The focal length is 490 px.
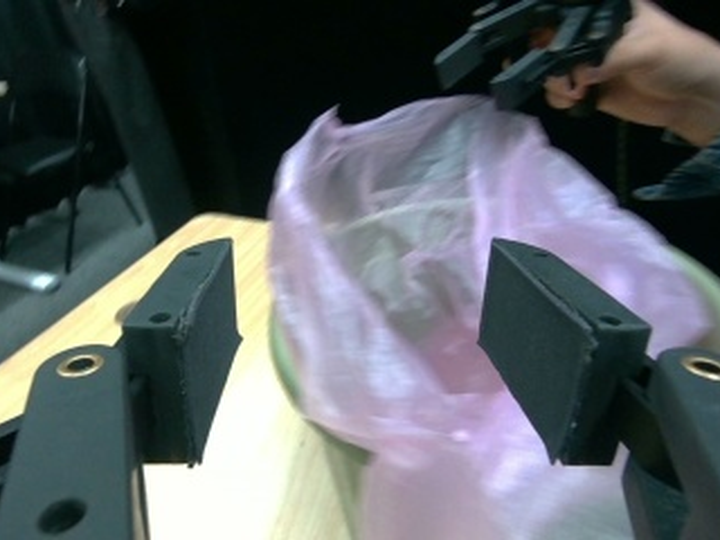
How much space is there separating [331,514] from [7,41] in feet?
8.446

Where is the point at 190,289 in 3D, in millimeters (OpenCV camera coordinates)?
(-30, 3, 85)

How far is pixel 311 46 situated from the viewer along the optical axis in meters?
1.237

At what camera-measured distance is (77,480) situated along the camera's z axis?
5.3 centimetres

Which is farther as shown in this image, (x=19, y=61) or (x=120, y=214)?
(x=120, y=214)

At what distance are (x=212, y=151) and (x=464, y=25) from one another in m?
0.890

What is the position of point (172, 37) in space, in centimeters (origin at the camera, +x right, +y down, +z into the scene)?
(-55.4, -68.7, 139.3)

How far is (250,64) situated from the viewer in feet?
4.386

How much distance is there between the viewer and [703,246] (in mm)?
1212

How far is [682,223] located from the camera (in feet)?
3.932

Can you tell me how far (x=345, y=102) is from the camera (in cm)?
129.2

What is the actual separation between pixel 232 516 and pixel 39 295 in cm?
181.5

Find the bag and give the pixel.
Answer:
(430, 246)

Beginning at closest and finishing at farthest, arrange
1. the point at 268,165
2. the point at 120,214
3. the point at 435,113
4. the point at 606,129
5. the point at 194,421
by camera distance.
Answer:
the point at 194,421, the point at 435,113, the point at 606,129, the point at 268,165, the point at 120,214

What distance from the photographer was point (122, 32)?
1353mm

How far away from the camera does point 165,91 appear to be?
149.9 cm

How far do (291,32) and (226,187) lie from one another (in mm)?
613

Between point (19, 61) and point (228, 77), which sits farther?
point (19, 61)
